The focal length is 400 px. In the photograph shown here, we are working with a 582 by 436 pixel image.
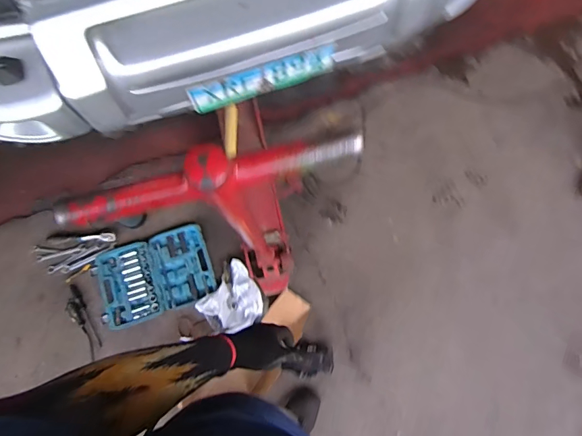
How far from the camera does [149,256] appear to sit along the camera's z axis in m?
1.475

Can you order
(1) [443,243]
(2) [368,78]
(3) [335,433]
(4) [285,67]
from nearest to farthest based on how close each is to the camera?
1. (4) [285,67]
2. (3) [335,433]
3. (1) [443,243]
4. (2) [368,78]

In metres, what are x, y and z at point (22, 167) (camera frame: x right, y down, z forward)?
(-1.028, -0.193, 1.544)

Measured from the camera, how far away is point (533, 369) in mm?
1359

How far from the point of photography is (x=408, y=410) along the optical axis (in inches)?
52.26

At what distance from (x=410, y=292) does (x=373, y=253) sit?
18.8 centimetres

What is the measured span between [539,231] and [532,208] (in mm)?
88

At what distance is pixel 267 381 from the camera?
4.337 feet

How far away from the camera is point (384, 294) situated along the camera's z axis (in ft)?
4.714

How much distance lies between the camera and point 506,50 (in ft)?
5.475

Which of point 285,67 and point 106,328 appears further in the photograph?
point 106,328

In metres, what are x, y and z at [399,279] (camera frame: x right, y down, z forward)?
(0.389, 0.222, 1.448)

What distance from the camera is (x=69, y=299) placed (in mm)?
1448

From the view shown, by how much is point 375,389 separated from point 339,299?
0.320 metres

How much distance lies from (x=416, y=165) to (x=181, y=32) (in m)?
0.977

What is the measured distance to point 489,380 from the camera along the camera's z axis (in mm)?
1354

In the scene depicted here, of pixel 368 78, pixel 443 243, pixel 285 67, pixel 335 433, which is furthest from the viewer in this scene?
pixel 368 78

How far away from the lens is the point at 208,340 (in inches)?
22.03

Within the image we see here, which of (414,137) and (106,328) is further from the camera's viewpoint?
(414,137)

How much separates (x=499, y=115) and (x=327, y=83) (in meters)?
0.691

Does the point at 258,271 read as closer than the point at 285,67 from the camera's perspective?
No

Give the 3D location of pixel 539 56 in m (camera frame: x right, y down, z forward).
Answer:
(1.019, -0.664, 1.654)

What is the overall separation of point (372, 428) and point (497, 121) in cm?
121.2
